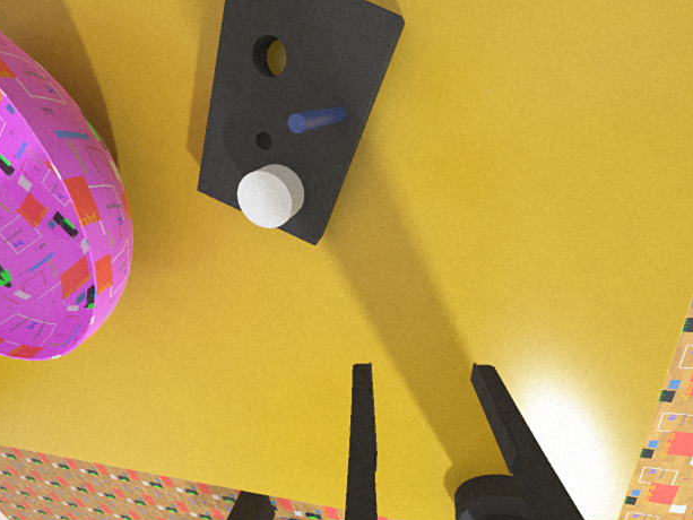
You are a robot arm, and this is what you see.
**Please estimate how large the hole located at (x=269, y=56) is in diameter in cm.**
1.8

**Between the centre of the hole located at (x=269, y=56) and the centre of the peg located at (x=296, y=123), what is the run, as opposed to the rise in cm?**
4.4

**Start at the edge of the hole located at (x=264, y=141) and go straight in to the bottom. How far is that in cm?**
0.6

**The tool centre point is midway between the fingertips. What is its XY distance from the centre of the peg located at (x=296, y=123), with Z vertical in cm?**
9.2

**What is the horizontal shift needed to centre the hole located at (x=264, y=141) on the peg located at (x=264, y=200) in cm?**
2.9

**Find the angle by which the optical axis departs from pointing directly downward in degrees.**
31

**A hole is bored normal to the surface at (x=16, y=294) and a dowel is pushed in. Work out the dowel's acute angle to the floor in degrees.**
37

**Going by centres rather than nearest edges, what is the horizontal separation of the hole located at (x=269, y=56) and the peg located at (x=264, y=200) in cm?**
6.9

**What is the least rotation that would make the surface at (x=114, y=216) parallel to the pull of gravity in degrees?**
20

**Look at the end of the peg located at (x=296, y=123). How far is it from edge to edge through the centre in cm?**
0.7

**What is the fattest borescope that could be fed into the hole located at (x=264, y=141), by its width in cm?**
1.0

